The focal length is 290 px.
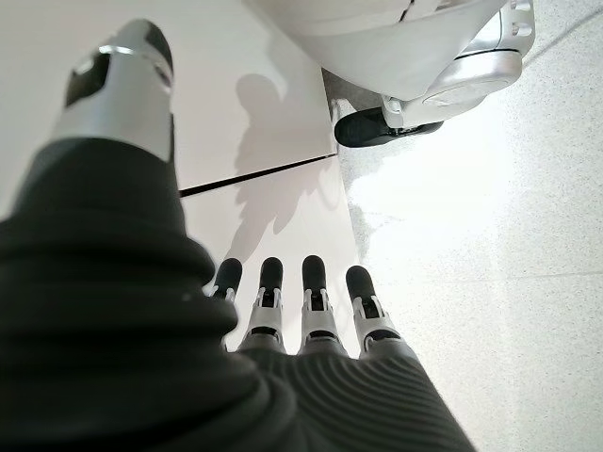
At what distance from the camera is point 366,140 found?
1.843 feet

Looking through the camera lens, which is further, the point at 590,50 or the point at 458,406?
the point at 458,406

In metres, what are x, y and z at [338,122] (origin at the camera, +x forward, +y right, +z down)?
(0.574, 0.114, -0.169)

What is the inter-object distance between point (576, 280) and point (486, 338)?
191 mm

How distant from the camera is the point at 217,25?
21.1 cm

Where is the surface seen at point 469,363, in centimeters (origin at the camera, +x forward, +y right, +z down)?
(63.1, 39.6, 32.3)

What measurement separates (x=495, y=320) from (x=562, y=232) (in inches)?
8.16

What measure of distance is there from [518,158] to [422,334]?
39.7 cm

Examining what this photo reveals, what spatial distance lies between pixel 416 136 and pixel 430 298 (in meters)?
0.342

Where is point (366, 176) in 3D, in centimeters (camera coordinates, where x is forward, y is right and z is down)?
(62.9, 18.3, -7.1)

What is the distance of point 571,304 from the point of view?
56.1 centimetres

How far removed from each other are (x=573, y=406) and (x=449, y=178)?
51.3 cm

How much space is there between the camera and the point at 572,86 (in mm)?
501

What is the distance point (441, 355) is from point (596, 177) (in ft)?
1.432

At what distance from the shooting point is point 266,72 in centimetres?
28.0

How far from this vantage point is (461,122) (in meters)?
0.562

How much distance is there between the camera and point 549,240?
0.552 m

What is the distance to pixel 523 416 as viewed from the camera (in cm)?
61.8

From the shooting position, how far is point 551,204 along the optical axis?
541 millimetres
